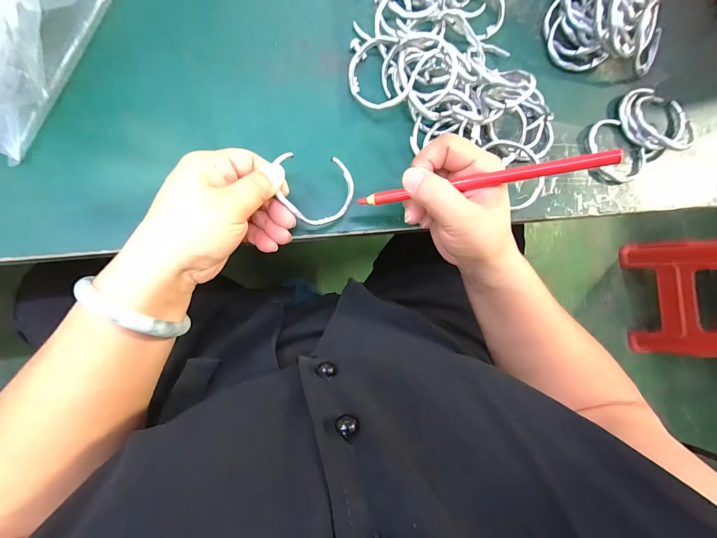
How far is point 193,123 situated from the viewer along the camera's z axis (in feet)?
0.855

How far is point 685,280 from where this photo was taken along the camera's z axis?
0.927 m

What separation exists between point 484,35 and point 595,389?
336 millimetres

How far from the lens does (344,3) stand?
28.8cm

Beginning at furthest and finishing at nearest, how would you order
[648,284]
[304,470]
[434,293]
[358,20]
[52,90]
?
1. [648,284]
2. [434,293]
3. [358,20]
4. [52,90]
5. [304,470]

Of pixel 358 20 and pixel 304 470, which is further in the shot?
pixel 358 20

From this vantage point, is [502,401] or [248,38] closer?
[502,401]

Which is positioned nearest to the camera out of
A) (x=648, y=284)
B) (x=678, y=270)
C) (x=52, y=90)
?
(x=52, y=90)

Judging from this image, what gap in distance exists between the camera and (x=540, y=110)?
288 millimetres

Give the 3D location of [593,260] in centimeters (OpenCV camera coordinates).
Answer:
(83.2, -2.9, 108.8)

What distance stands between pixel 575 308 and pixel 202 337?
1.199m

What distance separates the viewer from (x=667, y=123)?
1.038 feet

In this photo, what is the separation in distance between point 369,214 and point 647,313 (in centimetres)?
128.1

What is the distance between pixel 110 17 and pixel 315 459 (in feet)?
1.218

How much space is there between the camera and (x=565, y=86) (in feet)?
1.019

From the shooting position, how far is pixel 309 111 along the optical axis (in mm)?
275

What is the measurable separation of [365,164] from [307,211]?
6.9 cm

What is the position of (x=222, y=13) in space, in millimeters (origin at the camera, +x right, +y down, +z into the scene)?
(-120, -225, 272)

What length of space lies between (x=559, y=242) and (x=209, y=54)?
116.5 centimetres

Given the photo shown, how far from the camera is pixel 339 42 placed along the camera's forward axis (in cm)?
28.3

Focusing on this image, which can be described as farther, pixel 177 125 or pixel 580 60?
pixel 580 60

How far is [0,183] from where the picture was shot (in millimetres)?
240

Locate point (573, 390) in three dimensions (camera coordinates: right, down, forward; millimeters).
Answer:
(177, 100, 254)
